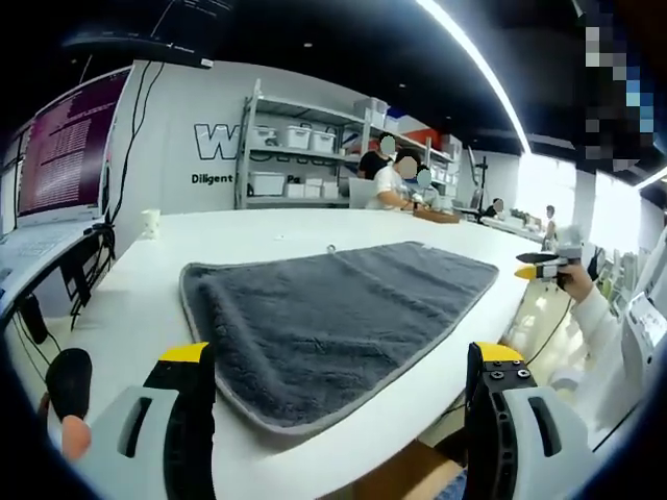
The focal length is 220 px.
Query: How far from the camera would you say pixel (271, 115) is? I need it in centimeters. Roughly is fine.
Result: 240 centimeters or so.
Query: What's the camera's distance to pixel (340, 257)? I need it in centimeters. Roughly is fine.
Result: 50 centimeters.
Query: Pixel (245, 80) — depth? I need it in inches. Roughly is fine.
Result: That's 81 inches.
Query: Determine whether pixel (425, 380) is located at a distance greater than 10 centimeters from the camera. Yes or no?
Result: yes
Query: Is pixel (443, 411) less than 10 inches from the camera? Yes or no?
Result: yes
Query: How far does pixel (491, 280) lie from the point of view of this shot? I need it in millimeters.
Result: I'd say 443 millimeters.
